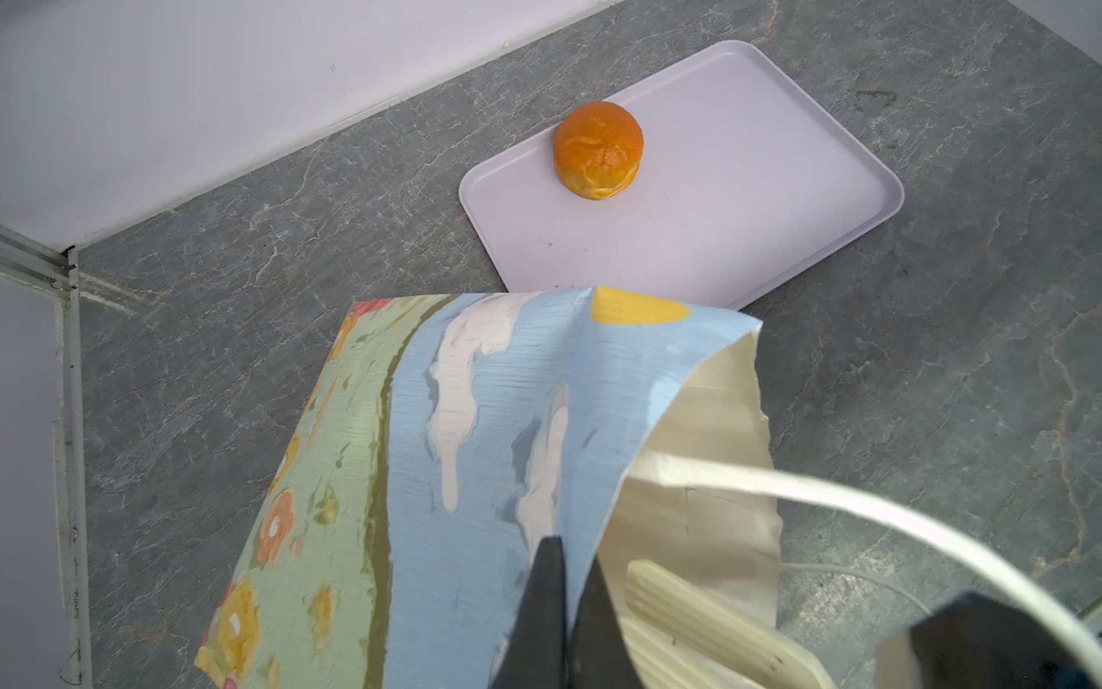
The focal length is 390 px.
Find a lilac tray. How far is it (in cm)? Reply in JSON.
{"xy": [759, 188], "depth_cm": 39.4}
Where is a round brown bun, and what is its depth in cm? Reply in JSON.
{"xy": [598, 135], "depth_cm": 37.5}
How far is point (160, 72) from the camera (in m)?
0.386
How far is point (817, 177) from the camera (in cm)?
39.3
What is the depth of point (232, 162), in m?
0.464
